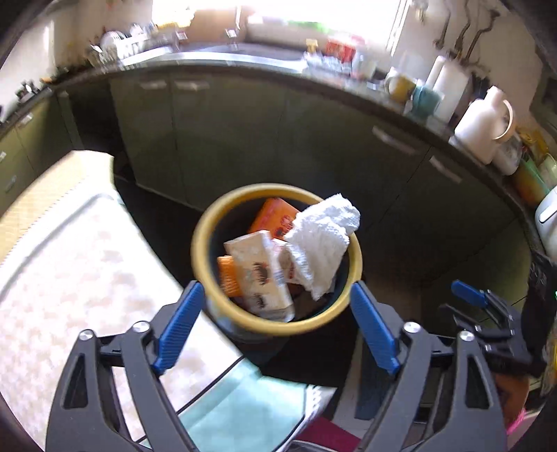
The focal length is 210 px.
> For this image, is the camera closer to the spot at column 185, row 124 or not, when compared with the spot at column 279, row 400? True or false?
False
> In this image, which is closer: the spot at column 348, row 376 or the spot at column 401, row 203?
The spot at column 401, row 203 is closer to the camera.
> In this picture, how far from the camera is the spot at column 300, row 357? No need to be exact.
It's about 75 cm away.
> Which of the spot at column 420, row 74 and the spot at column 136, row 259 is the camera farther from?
The farther one is the spot at column 420, row 74.
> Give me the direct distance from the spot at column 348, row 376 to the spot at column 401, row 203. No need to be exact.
Around 72 cm, point to point.
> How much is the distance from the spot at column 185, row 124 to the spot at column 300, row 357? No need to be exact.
Approximately 98 cm.
